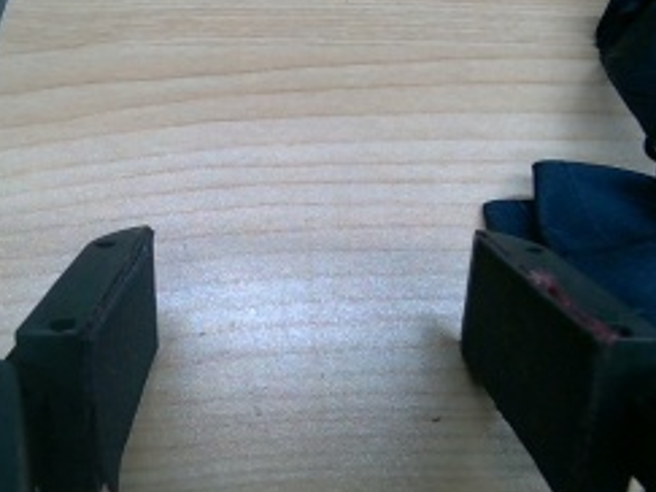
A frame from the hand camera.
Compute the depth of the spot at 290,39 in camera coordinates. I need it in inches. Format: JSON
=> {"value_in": 5.8}
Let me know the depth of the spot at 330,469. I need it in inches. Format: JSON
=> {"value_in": 3.9}
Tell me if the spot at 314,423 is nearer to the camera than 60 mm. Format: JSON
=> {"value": false}
